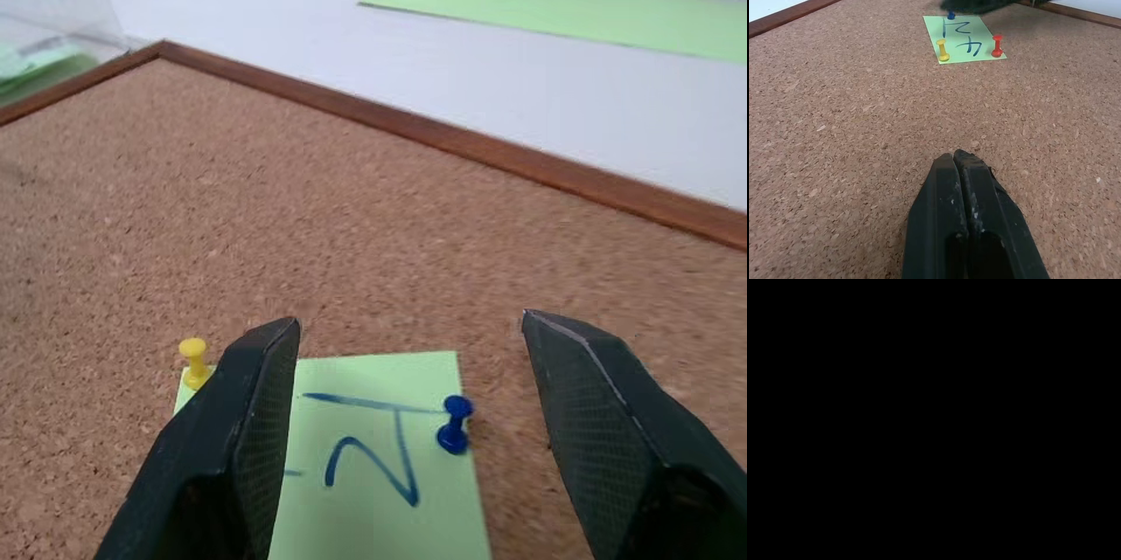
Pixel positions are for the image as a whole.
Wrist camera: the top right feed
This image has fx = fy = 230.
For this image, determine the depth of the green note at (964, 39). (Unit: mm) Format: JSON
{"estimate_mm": 180}
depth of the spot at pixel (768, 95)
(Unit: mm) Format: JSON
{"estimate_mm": 129}
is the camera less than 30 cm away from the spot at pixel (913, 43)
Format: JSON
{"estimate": true}
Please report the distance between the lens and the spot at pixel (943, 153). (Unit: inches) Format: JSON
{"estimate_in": 4.3}
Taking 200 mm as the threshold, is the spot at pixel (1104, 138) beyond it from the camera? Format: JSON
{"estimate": false}
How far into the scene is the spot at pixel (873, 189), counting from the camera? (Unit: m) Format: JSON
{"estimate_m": 0.096}
